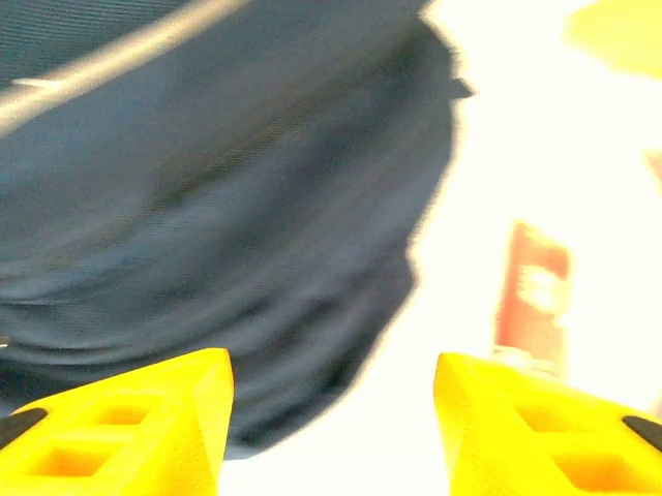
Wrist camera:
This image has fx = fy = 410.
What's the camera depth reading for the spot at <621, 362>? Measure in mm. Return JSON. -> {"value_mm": 362}
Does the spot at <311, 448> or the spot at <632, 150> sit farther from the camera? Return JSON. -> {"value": "spot at <632, 150>"}
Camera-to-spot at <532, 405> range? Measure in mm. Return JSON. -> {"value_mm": 70}
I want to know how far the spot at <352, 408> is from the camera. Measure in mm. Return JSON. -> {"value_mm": 257}
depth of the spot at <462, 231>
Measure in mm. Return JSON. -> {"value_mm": 348}
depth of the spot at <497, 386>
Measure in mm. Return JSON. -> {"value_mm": 72}
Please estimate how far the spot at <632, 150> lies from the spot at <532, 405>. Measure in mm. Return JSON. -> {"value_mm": 578}
